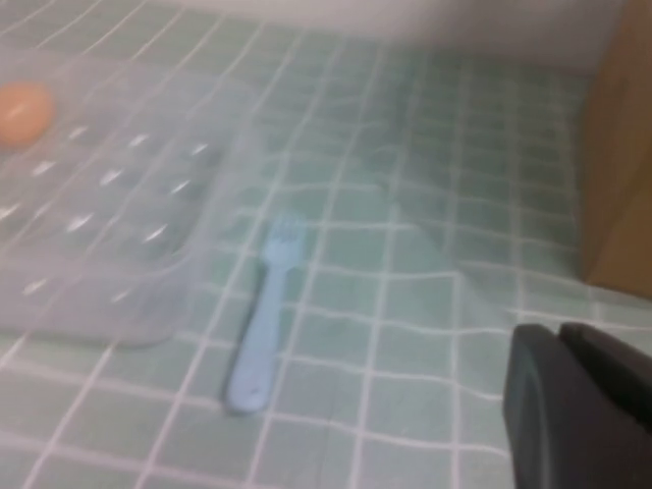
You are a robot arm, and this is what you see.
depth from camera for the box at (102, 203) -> Approximately 42.2cm.
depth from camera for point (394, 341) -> Approximately 34.9cm.
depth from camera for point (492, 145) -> Approximately 53.5cm.
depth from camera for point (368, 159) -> Approximately 50.2cm.
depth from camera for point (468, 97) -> Approximately 60.7cm.
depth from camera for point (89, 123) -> Approximately 49.2cm.
